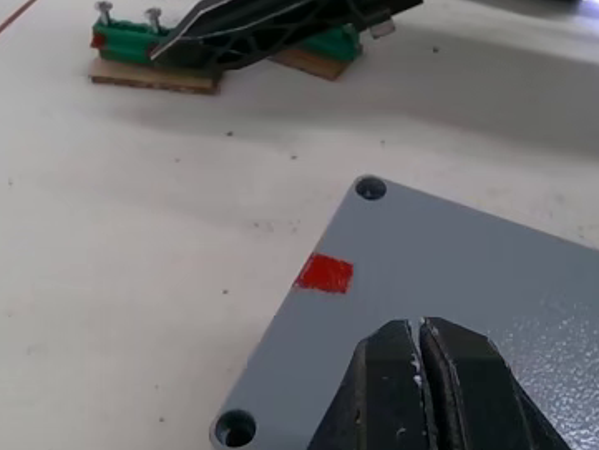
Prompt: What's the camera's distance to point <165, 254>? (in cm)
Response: 21.0 centimetres

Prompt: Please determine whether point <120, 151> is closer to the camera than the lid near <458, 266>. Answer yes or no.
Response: No

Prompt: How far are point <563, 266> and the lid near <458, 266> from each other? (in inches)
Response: 0.9 inches

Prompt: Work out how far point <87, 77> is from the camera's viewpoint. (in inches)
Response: 10.6 inches

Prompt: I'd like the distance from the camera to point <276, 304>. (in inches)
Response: 7.8 inches

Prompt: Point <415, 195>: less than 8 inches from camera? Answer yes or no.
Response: Yes

